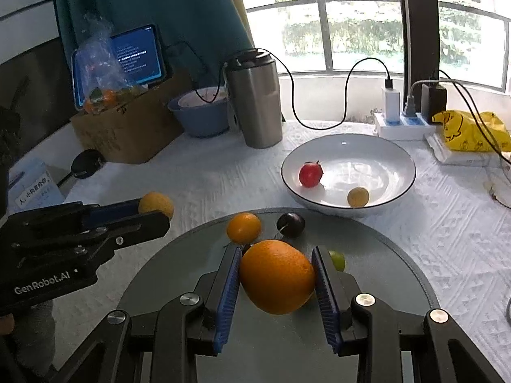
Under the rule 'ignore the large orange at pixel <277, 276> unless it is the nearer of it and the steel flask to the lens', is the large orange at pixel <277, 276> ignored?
No
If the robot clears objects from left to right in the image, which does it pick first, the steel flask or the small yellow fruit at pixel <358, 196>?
The steel flask
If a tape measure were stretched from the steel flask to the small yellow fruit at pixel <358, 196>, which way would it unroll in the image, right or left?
Right
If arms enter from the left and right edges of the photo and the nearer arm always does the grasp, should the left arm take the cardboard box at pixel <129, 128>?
Yes
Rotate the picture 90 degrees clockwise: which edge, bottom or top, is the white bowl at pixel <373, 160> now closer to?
Bottom
